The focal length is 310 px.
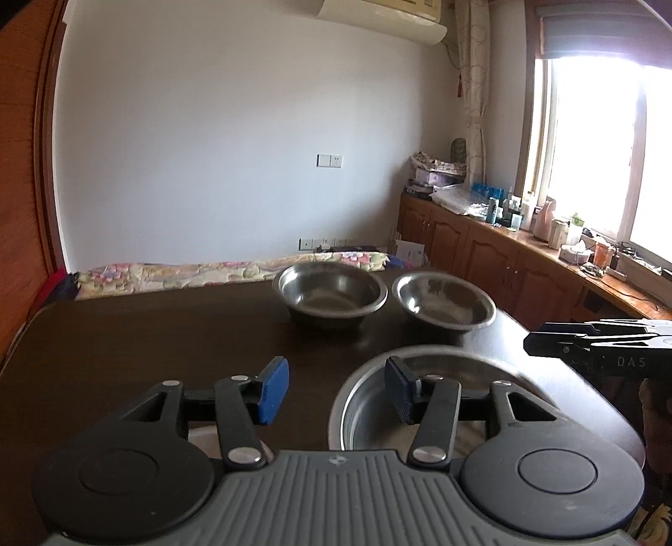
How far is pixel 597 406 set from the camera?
0.250 m

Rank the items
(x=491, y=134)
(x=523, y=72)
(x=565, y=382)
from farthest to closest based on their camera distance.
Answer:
(x=491, y=134)
(x=523, y=72)
(x=565, y=382)

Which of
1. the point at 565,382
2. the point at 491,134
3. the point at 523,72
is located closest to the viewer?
the point at 565,382

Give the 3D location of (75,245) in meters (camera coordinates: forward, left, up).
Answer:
(1.489, 1.739, 0.312)

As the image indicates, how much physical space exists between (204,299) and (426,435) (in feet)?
1.162

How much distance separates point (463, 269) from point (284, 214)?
3.756 ft

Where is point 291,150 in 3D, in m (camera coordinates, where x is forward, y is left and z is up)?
(1.783, 0.307, 0.875)

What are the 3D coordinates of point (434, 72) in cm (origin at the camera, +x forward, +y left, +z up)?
(178.3, -66.8, 158.0)

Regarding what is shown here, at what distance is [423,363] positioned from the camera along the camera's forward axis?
21.4cm

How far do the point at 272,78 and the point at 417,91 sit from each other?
3.268 feet

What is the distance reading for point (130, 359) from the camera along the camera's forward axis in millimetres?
252

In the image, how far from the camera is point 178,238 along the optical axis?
177.6 cm

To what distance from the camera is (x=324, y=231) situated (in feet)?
6.876

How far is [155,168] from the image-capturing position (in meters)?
1.532

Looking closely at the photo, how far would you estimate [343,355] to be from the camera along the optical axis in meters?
0.305

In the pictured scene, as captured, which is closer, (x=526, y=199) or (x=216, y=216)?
(x=526, y=199)

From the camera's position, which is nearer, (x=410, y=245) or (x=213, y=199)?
(x=213, y=199)

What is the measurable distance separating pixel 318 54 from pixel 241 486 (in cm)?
212.8

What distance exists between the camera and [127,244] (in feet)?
5.416

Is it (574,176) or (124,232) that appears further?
(124,232)

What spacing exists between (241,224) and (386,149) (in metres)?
1.087

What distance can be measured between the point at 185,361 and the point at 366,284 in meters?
0.226

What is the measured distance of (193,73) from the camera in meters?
1.350
